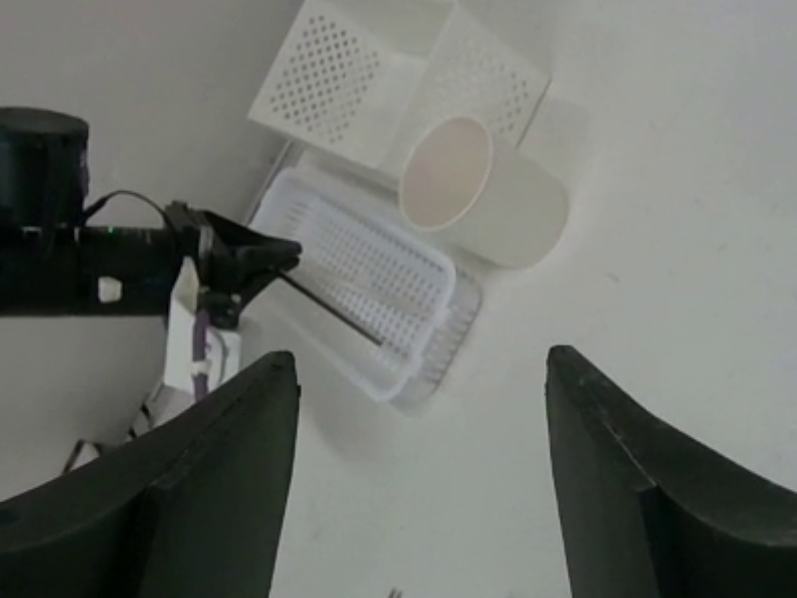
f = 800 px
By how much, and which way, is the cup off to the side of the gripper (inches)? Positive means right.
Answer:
1.4
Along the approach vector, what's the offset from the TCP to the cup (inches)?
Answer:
9.6
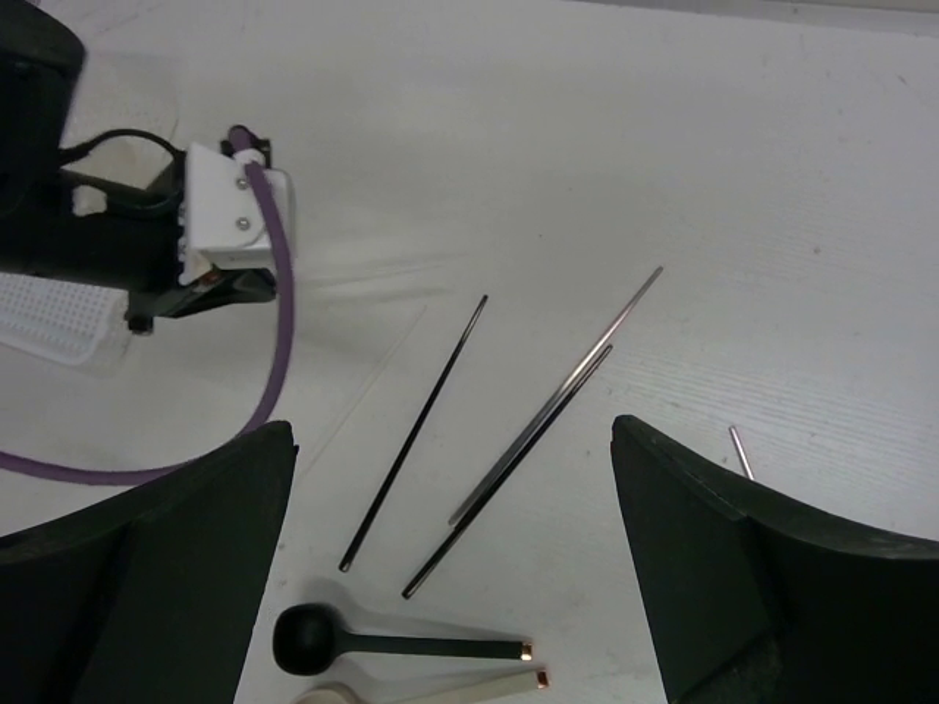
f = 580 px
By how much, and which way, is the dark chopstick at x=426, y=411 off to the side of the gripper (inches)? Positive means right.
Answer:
-1.1
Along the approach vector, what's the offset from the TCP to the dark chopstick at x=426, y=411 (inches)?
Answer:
6.4
